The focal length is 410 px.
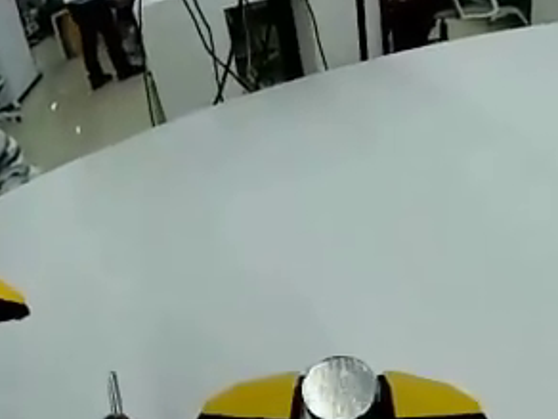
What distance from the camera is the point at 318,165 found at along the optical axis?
0.29 m

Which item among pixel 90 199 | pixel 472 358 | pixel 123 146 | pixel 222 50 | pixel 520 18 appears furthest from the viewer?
pixel 520 18

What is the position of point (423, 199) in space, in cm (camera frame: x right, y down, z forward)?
(9.0, -0.6, 24.2)

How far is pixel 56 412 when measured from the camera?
16.6 cm

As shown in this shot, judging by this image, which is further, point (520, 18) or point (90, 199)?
point (520, 18)

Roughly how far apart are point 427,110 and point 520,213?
15.0 centimetres

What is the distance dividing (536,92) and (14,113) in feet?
13.73

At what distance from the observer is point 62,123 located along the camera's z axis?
9.079ft

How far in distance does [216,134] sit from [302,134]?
0.268 ft

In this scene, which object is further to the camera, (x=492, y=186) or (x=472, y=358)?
(x=492, y=186)

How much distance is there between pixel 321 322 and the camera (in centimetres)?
18.8

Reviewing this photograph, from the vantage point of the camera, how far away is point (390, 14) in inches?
72.40

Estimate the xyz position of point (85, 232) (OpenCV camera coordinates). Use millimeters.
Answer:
(-147, 18, 282)

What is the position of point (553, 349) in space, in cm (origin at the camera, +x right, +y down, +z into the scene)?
(12.2, 6.5, 14.5)

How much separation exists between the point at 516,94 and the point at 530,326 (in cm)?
26.6

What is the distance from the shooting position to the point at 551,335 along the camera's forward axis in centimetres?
15.0

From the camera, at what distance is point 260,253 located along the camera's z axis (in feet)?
0.76

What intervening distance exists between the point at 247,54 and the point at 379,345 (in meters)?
2.14

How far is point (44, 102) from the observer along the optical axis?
11.062 feet

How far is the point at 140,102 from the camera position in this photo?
2681 millimetres

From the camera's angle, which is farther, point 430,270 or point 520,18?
point 520,18

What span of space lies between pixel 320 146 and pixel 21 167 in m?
0.72

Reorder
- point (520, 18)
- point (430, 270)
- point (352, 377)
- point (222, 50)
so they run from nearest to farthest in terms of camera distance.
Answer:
point (352, 377) → point (430, 270) → point (222, 50) → point (520, 18)
